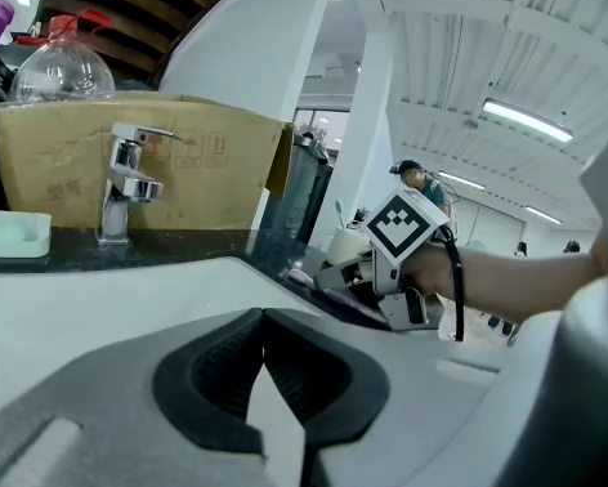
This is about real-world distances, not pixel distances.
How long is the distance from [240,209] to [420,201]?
395mm

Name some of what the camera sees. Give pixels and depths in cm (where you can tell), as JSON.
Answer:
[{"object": "chrome faucet", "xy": [121, 181], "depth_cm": 13.3}, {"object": "pale green soap dish", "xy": [3, 232]}]

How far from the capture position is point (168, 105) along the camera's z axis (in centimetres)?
20.6

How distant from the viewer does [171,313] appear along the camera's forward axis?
0.170 m

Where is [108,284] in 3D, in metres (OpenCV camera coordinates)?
(-0.212, 0.055, 0.151)

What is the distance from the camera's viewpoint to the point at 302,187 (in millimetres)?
1233

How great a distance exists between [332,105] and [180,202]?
450.5cm

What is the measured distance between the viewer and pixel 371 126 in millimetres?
1359

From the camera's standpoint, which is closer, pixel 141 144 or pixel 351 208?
pixel 141 144

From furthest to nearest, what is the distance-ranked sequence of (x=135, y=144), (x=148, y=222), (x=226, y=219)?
(x=226, y=219) → (x=148, y=222) → (x=135, y=144)

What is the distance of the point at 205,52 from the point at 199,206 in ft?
5.273

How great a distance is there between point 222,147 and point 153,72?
2.017 m

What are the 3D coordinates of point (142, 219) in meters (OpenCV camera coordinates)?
(-0.291, -0.036, 0.275)

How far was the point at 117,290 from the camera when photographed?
0.152 m

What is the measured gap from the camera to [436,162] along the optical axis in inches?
148.92

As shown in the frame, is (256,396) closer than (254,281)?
Yes

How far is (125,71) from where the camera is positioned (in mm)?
904

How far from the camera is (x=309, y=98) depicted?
148.53 inches
